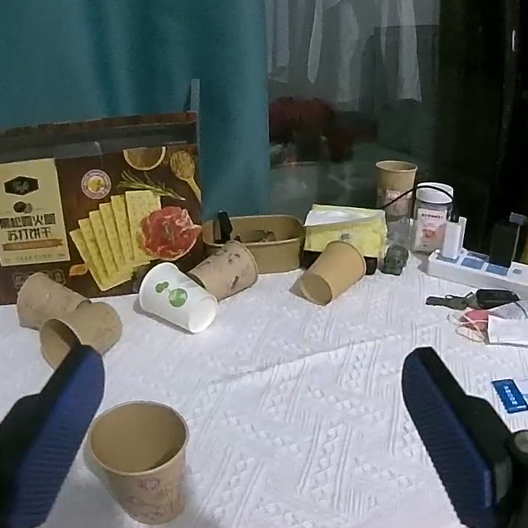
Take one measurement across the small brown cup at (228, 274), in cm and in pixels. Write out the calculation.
True size ≈ 6.5 cm
Edge pixels: (212, 254), (241, 291)
Size in pixels = √((241 - 212)² + (291 - 254)²) = 47 px
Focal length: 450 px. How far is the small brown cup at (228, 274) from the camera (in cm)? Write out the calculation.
Distance = focal length · true size / size in pixels = 450 · 6.5 / 47 = 62.2 cm
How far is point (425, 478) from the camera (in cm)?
32.1
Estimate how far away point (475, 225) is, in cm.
119.8
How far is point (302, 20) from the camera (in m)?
1.217
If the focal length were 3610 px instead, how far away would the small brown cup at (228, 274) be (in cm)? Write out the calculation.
Distance = focal length · true size / size in pixels = 3610 · 6.5 / 47 = 499.3 cm
